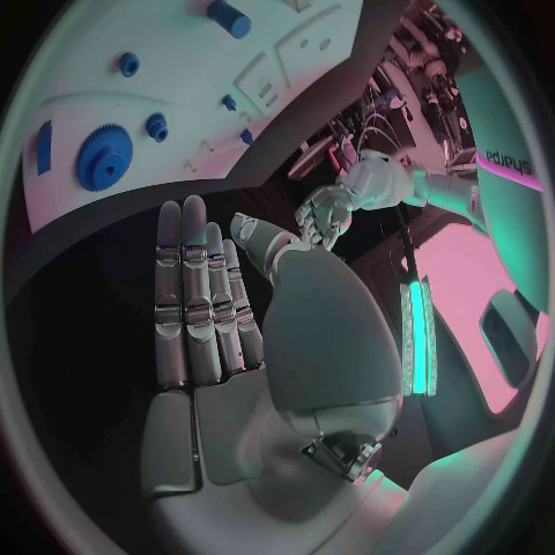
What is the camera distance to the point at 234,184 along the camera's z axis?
49.2 cm

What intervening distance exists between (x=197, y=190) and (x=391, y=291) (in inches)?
86.03

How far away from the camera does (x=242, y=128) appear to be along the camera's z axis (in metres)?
0.249

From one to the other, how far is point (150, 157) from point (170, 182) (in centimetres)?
7.8

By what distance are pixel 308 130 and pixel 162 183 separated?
53.2 centimetres

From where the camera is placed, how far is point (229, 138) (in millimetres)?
247

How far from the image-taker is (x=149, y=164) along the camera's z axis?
152 mm

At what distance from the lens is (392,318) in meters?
1.465

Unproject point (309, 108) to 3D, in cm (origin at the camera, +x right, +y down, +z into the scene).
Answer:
(10.1, -38.2, 33.4)

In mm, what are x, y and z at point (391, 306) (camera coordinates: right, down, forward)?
(1426, 288, 1556)

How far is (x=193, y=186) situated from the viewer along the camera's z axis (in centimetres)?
31.1

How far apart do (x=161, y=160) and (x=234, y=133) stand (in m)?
0.146

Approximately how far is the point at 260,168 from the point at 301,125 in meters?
0.197

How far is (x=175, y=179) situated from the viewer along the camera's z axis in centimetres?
22.5

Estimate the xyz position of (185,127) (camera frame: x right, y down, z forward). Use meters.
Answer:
(-0.118, -0.161, 0.152)

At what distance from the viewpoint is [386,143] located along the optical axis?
932 mm

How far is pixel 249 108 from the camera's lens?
0.206 m

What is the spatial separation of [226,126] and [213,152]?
5.2 centimetres
